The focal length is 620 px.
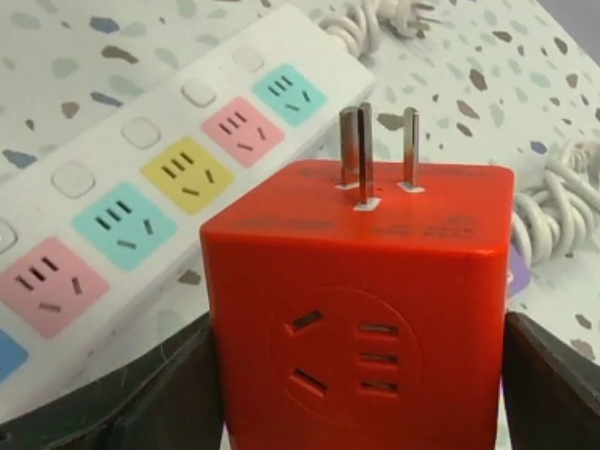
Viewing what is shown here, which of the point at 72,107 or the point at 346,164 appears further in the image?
the point at 72,107

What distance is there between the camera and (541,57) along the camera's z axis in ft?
1.710

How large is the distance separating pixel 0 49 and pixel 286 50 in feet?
0.499

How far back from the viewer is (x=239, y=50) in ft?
1.182

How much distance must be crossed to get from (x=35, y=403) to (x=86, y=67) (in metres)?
0.193

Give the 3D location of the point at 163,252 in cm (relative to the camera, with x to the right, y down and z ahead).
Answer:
(-6.1, 1.3, 28.7)

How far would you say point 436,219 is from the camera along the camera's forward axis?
0.118 m

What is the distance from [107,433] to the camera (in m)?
0.082

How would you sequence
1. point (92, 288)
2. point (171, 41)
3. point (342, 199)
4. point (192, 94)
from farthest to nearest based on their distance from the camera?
point (171, 41), point (192, 94), point (92, 288), point (342, 199)

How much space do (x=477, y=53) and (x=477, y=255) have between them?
429 millimetres

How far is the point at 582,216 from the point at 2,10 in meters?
0.356

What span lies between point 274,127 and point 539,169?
0.736 ft

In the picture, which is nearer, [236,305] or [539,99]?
[236,305]

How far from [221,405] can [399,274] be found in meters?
0.053

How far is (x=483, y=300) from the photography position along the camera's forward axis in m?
0.106

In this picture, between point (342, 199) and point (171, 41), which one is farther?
point (171, 41)

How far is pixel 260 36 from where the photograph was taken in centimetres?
37.1

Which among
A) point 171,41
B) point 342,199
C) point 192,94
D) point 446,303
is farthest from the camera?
point 171,41

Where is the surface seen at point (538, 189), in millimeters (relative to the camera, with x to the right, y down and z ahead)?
(156, -23, 389)

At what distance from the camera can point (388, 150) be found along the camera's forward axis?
0.407 metres

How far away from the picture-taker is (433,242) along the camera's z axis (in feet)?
0.351

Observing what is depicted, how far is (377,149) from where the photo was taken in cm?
40.5

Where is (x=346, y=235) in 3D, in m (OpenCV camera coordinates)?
(0.009, 0.002, 0.112)
